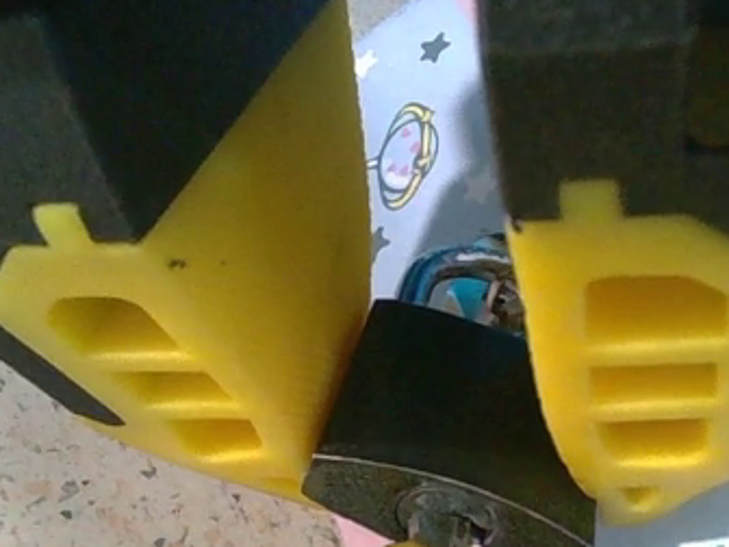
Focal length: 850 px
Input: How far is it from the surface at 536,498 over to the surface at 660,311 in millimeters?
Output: 34 mm
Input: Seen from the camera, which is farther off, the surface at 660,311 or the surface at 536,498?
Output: The surface at 536,498
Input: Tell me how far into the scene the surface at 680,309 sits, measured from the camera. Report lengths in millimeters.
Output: 61 mm
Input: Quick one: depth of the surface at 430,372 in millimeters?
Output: 97 mm
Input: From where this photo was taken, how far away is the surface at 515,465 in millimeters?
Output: 89 mm
